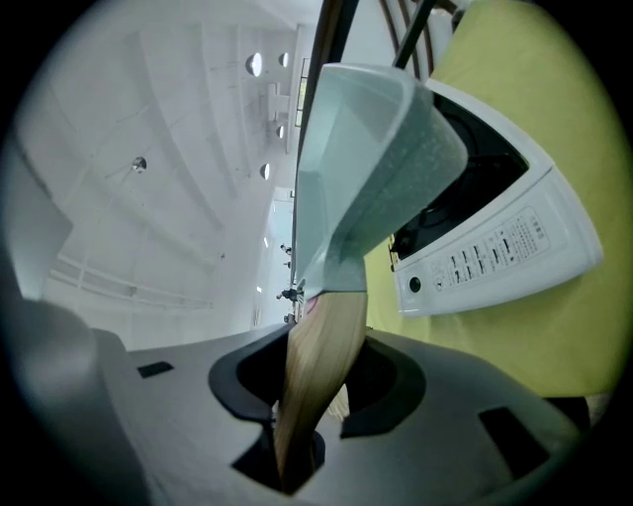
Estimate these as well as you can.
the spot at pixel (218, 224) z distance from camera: 4.5 m
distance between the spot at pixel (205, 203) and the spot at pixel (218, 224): 1.0 m
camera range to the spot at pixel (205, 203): 3.6 m
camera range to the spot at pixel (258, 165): 5.8 m
